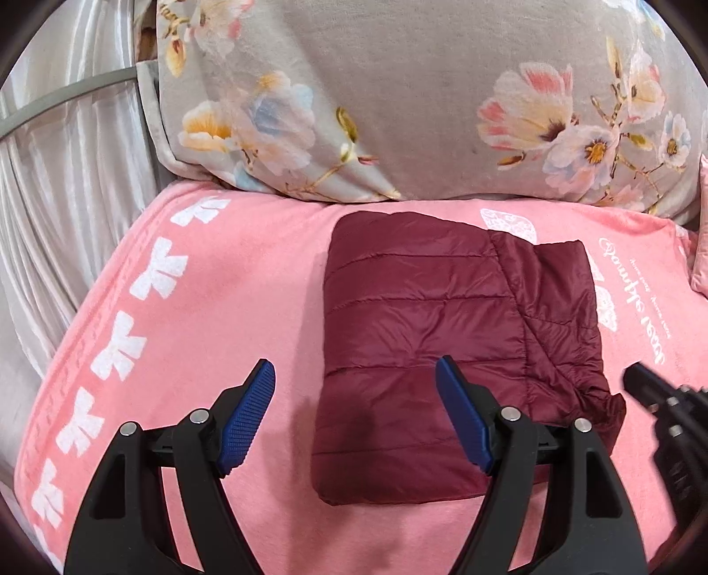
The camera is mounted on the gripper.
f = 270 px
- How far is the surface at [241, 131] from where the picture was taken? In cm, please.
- 41.2 cm.
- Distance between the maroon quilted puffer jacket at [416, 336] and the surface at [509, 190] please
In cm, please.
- 40.5 cm.
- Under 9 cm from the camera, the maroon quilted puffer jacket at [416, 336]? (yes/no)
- No.
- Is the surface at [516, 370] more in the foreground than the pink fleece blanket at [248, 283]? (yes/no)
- Yes.
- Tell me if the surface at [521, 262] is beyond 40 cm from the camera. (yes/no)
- No.
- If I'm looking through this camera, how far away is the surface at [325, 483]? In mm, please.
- 151 mm.
